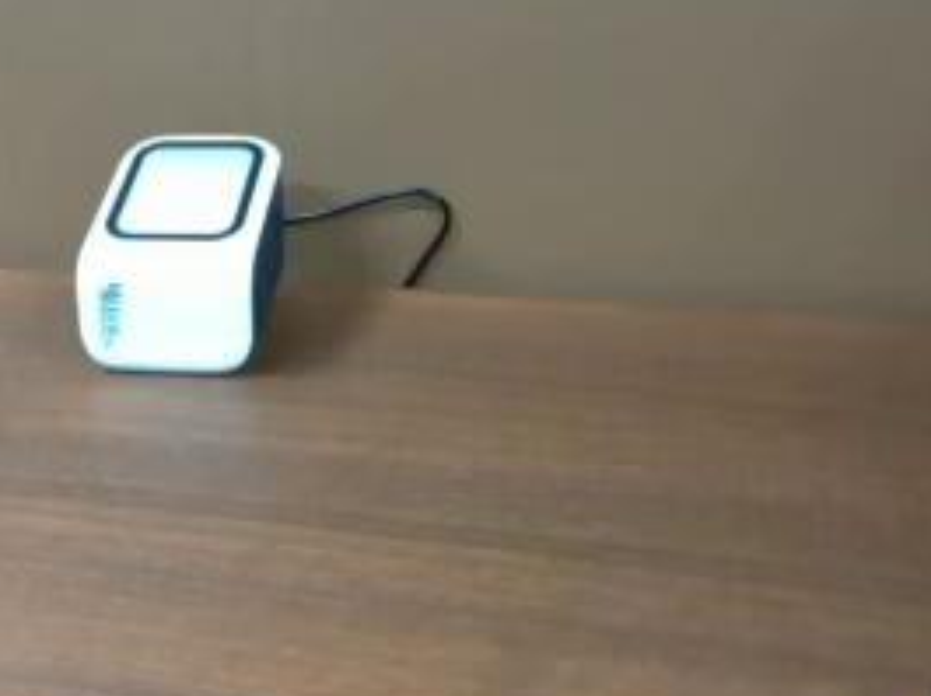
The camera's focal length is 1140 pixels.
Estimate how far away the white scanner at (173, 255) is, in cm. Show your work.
True size: about 10.0 cm
Opposite edges: (78, 255), (281, 255)
Size in pixels = 281 - 78 = 203 px
Depth = focal length * true size / size in pixels = 1140 * 10.0 / 203 = 56.2 cm
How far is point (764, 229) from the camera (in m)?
0.621
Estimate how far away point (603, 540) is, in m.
0.434
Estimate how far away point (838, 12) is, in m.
0.567
